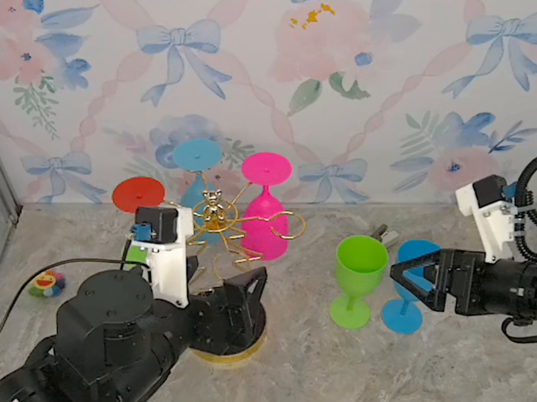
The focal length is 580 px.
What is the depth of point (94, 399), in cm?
43.1
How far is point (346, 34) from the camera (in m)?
0.977
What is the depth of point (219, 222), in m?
0.814
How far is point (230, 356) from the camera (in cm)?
100.7
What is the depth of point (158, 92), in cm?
105.8
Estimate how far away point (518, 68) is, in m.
1.021
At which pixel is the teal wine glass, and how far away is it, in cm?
(196, 156), 88.1 cm
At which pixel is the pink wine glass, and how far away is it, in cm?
(265, 219), 80.9 cm
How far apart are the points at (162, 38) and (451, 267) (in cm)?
65.9
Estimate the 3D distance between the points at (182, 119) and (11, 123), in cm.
32.9
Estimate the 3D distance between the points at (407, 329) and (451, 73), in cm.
46.7
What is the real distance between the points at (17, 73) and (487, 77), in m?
0.842
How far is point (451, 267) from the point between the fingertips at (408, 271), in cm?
9.7
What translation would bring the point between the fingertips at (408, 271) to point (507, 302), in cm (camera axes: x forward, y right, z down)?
-10.6, 7.0, 3.0
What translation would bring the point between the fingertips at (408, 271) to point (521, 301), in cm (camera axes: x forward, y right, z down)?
-11.7, 7.9, 2.9
